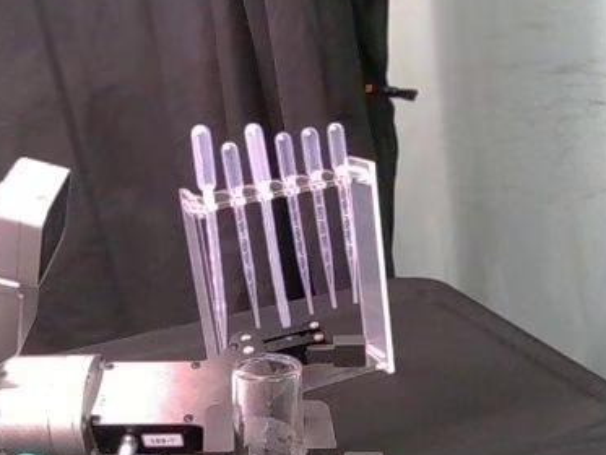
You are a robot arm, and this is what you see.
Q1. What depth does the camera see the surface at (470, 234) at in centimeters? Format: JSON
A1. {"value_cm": 129.1}

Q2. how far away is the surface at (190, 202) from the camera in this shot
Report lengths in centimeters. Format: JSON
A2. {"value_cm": 50.8}

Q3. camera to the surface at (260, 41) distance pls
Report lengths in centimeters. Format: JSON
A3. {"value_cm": 95.5}

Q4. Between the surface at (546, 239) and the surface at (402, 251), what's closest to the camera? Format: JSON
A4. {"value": "surface at (546, 239)"}

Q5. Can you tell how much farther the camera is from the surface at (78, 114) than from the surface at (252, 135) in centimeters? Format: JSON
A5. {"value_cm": 62.5}

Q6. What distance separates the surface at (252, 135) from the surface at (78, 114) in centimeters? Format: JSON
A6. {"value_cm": 74.1}

